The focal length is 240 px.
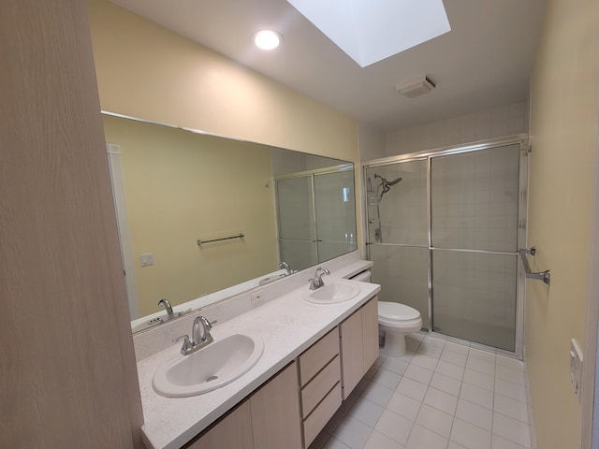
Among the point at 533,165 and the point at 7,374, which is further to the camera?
the point at 533,165

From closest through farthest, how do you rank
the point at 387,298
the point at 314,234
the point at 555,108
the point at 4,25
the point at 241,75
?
the point at 4,25, the point at 555,108, the point at 241,75, the point at 314,234, the point at 387,298

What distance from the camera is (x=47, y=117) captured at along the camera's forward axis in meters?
0.58

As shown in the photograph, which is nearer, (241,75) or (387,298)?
(241,75)

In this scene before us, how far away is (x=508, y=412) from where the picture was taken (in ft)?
5.41

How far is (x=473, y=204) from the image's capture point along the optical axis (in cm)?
274

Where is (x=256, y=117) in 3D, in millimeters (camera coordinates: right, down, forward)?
(-301, -758, 1729)

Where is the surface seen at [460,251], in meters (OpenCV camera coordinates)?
(1.74, 0.29, 2.64)

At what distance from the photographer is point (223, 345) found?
1.26m

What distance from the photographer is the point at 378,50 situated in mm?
1644

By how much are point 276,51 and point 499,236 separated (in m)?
2.72

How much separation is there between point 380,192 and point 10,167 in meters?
3.10

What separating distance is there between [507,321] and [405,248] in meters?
1.18

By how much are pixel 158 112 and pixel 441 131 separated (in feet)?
10.2

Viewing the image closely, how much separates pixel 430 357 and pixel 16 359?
107 inches

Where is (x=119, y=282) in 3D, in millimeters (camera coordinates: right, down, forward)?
(-529, 169, 718)

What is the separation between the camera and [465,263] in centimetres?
273

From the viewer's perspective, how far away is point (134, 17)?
1165 mm

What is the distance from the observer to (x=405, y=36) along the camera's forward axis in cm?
153

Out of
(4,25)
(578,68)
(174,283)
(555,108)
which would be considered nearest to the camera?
(4,25)

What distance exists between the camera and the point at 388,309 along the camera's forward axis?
2424 millimetres

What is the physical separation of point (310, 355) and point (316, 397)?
27 centimetres
